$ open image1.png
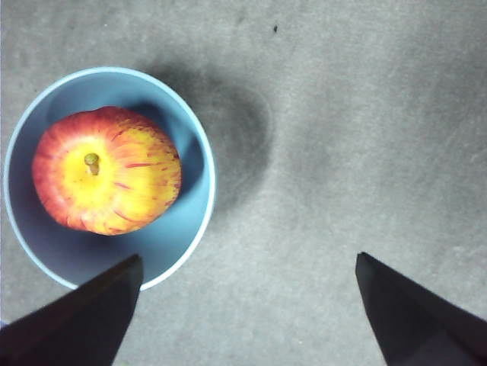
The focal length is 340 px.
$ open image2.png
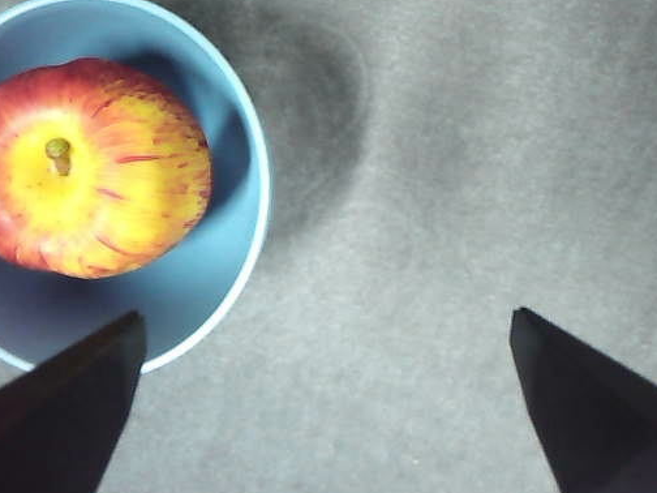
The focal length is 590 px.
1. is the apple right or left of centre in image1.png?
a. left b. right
a.
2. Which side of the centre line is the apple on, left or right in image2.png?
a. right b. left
b.
